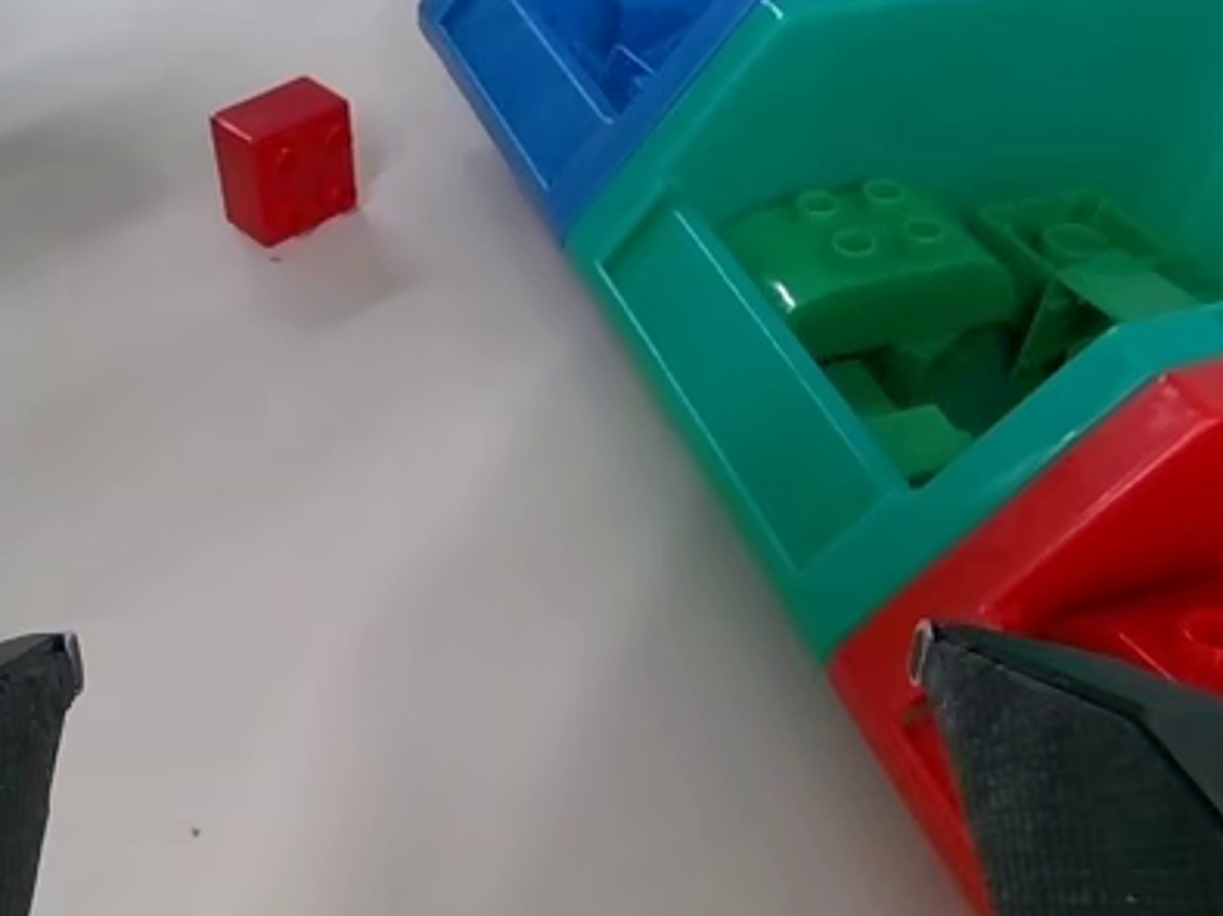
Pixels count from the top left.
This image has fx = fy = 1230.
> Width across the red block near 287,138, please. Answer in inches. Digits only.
1.3
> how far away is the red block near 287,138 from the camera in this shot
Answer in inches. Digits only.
12.1
